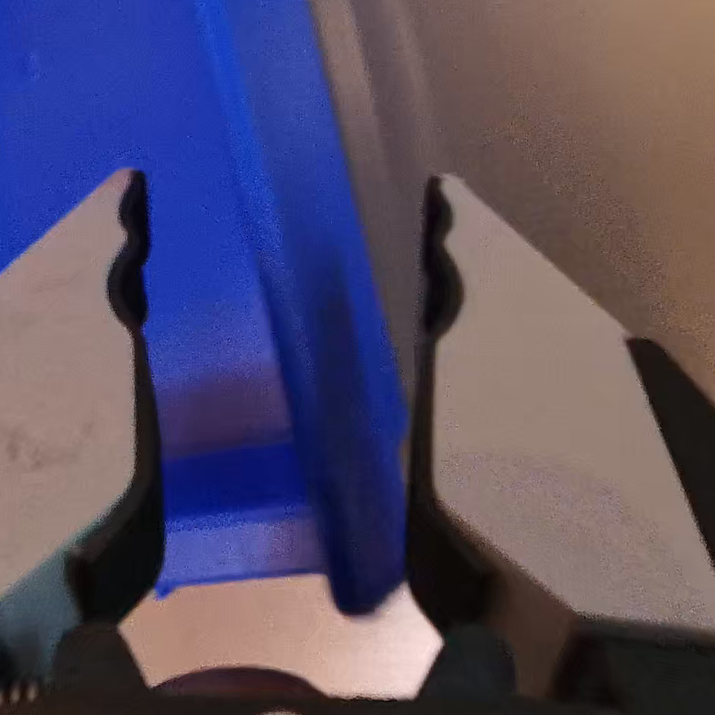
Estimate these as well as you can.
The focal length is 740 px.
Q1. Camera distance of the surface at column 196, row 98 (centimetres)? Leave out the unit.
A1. 20.5

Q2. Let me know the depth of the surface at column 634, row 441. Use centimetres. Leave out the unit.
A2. 8.3

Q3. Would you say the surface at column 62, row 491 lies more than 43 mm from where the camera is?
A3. yes

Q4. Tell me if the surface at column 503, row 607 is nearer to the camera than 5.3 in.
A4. yes

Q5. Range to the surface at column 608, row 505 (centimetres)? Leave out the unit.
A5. 7.7

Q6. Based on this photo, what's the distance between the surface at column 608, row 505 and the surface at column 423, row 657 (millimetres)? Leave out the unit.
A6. 151

